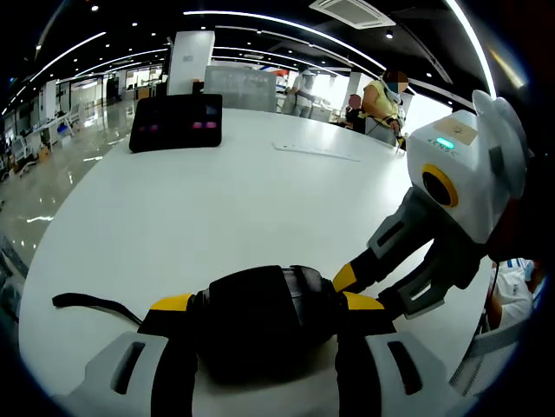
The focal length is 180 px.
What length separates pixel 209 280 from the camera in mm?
160

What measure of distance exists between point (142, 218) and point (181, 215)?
0.184 feet

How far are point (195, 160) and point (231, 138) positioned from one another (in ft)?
0.576

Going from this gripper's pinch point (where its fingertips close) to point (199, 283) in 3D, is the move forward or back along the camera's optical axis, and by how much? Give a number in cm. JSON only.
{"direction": "forward", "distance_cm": 3.9}

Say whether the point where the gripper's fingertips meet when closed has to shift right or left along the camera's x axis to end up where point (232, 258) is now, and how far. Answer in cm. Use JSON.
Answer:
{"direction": "left", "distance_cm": 4.6}

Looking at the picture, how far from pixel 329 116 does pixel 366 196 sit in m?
3.449

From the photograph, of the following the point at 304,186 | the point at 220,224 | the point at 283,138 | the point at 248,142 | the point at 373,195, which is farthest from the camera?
the point at 283,138

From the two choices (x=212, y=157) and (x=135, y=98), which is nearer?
(x=212, y=157)

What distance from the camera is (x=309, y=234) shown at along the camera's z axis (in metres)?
0.237

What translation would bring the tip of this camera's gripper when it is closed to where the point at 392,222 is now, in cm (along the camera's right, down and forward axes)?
(9.6, -5.0, 1.5)

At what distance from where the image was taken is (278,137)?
556mm

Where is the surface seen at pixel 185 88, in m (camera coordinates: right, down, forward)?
(-2.249, -3.173, 3.505)

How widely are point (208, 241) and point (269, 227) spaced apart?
0.078m

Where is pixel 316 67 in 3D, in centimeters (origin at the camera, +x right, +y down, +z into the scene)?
(151.3, -513.8, 488.6)

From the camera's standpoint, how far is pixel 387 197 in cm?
39.0

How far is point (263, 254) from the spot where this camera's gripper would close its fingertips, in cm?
8.6

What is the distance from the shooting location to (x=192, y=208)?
231mm

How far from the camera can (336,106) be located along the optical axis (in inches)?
199.37

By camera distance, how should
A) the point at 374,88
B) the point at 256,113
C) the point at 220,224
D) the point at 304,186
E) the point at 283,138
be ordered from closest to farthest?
1. the point at 220,224
2. the point at 304,186
3. the point at 283,138
4. the point at 256,113
5. the point at 374,88

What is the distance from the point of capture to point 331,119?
3.352m

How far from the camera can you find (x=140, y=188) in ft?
0.780

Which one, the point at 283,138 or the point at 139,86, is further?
the point at 139,86

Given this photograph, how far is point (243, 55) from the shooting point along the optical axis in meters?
4.358

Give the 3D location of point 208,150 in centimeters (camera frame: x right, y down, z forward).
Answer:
(-14.8, -14.1, 38.5)

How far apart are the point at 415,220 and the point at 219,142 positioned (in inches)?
16.27

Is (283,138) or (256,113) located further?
(256,113)

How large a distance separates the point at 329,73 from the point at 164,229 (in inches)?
281.15
